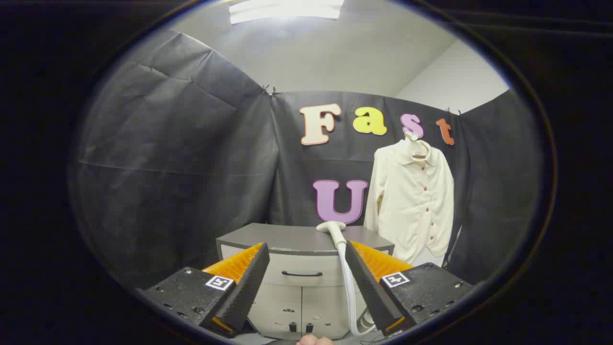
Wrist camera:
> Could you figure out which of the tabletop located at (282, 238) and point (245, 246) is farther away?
The tabletop located at (282, 238).
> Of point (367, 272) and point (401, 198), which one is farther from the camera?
Point (401, 198).
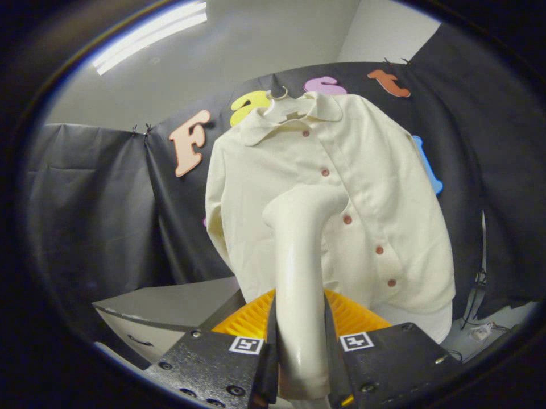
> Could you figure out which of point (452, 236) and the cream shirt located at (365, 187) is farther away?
Point (452, 236).
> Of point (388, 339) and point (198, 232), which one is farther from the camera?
Point (198, 232).
